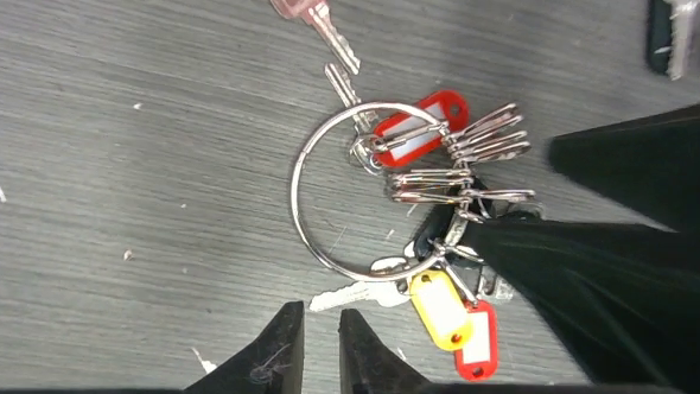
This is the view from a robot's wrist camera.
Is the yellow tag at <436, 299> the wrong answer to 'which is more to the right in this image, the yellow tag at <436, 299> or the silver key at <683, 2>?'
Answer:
Yes
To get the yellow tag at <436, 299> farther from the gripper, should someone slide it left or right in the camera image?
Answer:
Right
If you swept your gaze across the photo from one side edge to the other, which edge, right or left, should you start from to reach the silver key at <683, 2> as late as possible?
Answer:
Left
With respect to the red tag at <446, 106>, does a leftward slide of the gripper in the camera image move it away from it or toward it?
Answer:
Away from it
